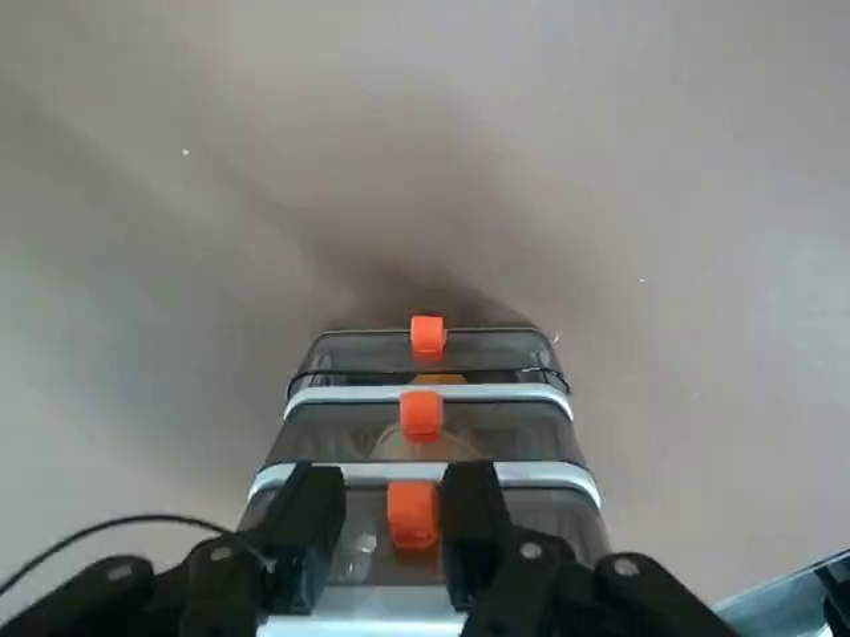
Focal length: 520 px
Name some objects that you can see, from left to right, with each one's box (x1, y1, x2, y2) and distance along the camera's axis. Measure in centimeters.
clear plastic container: [240, 488, 610, 587], 16.0 cm
clear plastic container: [264, 399, 584, 467], 20.8 cm
clear plastic container: [287, 328, 568, 398], 24.9 cm

